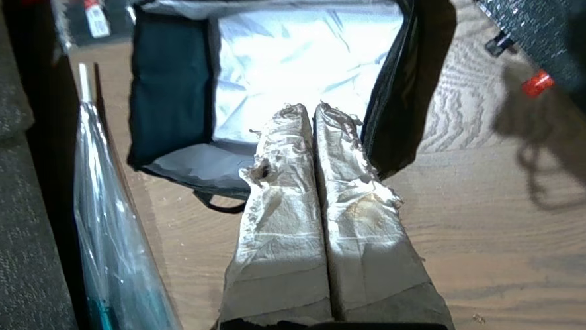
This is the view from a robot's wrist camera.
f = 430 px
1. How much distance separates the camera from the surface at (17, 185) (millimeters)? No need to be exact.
approx. 665 mm
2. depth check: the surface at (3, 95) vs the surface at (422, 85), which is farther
the surface at (3, 95)
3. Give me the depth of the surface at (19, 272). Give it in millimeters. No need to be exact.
approx. 658 mm
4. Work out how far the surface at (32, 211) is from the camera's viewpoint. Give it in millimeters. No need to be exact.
approx. 683 mm
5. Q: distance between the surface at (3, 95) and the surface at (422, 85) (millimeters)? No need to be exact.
approx. 610 mm
